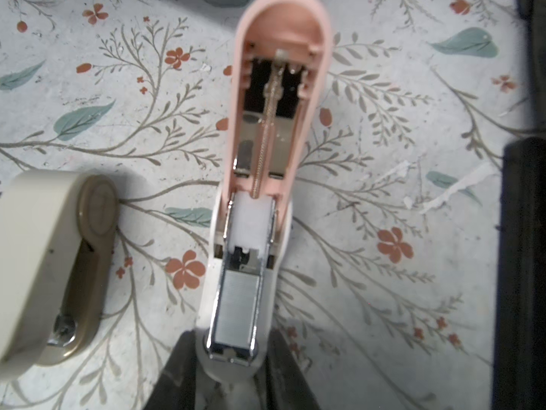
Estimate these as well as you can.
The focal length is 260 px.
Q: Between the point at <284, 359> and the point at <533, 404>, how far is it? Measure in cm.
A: approximately 8.8 cm
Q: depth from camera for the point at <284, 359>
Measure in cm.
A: approximately 7.7 cm
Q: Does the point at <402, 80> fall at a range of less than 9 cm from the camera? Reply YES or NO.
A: NO
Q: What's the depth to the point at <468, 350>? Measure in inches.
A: approximately 4.4 in
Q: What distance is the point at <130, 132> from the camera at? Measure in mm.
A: approximately 115 mm
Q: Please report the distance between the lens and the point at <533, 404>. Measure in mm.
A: approximately 102 mm
